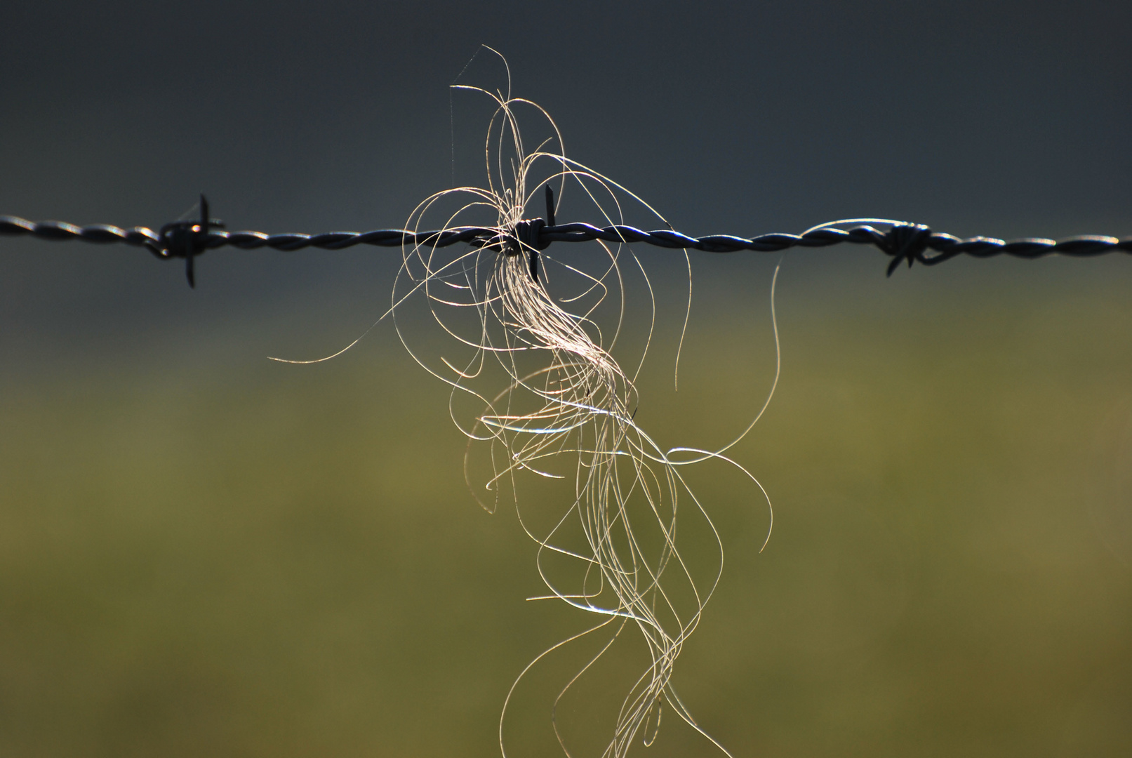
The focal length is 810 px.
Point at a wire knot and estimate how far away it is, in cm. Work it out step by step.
Location: (186, 238)
Endpoints: (171, 257), (207, 201)
Size in the image = sqrt((207 - 171)**2 + (257 - 201)**2) = 67 px
Physical size ~ 1.9 cm
Distance = focal length * physical size / size in the image = 810 * 1.9 / 67 = 23.0 cm
